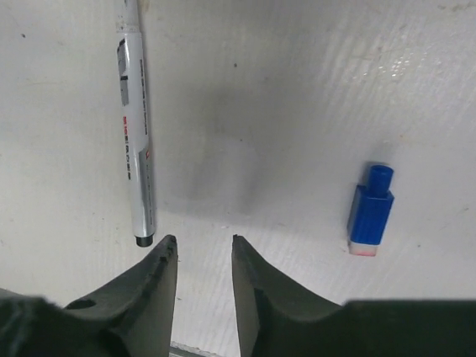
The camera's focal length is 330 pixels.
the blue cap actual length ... 3 cm
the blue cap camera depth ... 13 cm
